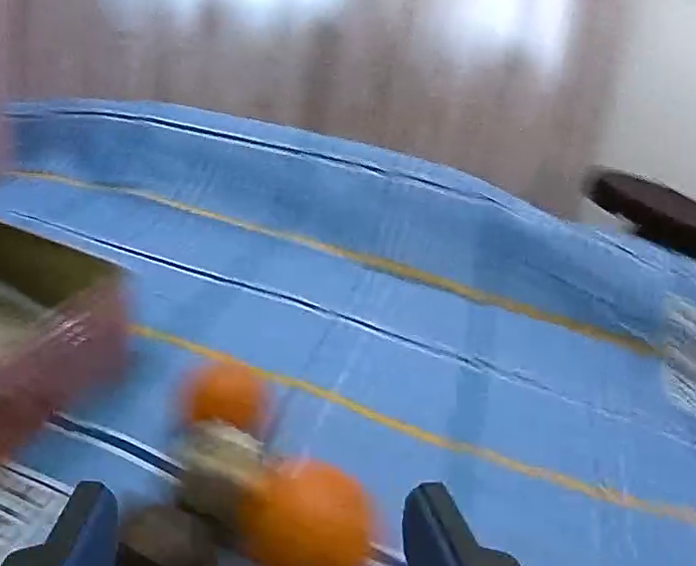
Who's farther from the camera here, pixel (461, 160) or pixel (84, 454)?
Pixel (461, 160).
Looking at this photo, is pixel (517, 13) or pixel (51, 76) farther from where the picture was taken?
Pixel (517, 13).
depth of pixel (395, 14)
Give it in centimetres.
144.6 cm.
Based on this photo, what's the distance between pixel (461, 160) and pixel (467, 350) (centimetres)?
168.5 cm.
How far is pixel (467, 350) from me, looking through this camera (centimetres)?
35.1 cm.
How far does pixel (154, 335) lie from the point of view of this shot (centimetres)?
30.2 cm.
